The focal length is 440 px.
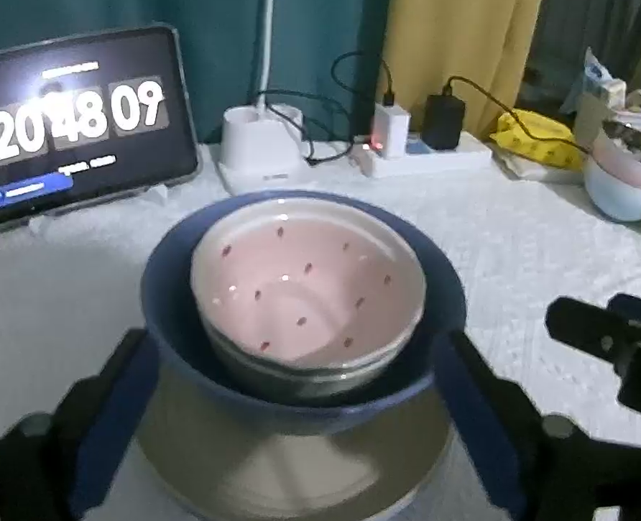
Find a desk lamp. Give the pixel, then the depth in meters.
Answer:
(260,148), 0.477 meters

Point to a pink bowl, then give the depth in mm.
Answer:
(305, 288), 283 mm

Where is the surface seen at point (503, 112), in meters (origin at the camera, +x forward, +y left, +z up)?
(0.596, -0.278, 0.216)

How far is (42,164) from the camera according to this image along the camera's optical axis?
370 millimetres

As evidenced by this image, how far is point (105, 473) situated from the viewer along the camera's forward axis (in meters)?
0.077

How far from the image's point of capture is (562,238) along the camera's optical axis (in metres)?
0.460

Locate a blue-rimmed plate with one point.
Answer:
(296, 478)

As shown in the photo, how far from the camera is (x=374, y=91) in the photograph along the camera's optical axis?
57.4 cm

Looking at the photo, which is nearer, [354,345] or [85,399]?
[85,399]

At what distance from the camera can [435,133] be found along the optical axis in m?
0.537

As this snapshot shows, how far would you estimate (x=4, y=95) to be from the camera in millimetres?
334

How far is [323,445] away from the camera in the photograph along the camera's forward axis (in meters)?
0.254

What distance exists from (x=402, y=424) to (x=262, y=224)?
14.8cm

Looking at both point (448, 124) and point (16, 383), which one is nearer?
point (16, 383)

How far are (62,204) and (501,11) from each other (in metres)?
0.575

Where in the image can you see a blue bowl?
(174, 328)

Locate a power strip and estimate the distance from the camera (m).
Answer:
[424, 162], 0.538 m

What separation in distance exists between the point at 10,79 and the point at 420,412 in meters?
0.466

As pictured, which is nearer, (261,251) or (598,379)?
(261,251)

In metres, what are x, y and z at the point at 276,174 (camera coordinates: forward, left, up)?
(0.494, 0.050, 0.098)

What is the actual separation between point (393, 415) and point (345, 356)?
0.170ft

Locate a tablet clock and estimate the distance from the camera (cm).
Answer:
[80,126], 38.7 cm

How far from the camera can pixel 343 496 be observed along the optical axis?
21.8cm
